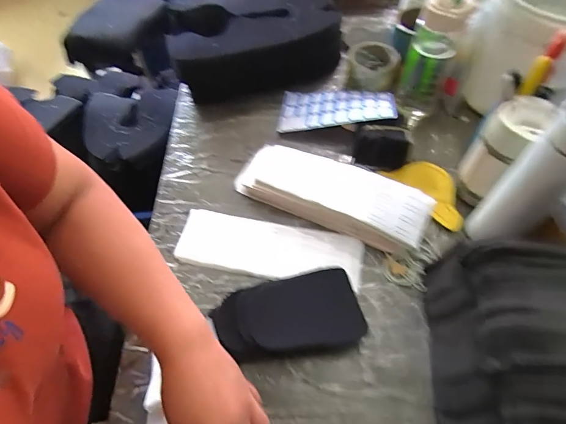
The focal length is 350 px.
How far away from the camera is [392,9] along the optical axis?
32.34 inches

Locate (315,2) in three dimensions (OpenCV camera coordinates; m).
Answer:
(0.066, -0.433, 0.719)

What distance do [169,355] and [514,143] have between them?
45.2 centimetres

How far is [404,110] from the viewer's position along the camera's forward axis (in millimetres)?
665

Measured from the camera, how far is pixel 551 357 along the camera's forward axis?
26.7 centimetres

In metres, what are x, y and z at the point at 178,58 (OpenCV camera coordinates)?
(-0.184, -0.270, 0.613)

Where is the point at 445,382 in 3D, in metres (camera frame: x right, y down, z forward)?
(0.179, 0.188, 0.384)

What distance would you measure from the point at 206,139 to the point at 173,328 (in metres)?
0.388

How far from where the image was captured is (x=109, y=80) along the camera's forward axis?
0.836 metres

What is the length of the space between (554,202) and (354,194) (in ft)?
0.775

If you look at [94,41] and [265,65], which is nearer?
[265,65]

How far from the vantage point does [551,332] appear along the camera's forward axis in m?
0.274

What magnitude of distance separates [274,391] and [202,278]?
178mm

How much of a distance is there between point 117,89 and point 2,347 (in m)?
0.759

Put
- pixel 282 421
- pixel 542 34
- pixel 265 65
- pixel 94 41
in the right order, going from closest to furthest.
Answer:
pixel 282 421 → pixel 542 34 → pixel 265 65 → pixel 94 41

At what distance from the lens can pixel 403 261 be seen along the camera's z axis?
49.3cm

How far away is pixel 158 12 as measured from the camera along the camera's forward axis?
1.196m

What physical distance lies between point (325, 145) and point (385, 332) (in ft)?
1.079

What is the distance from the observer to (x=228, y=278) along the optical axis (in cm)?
48.9

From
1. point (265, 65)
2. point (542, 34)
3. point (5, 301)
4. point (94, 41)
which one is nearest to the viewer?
point (5, 301)

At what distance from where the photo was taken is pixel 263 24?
0.675 meters

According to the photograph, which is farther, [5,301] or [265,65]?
[265,65]

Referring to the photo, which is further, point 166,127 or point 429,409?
point 166,127
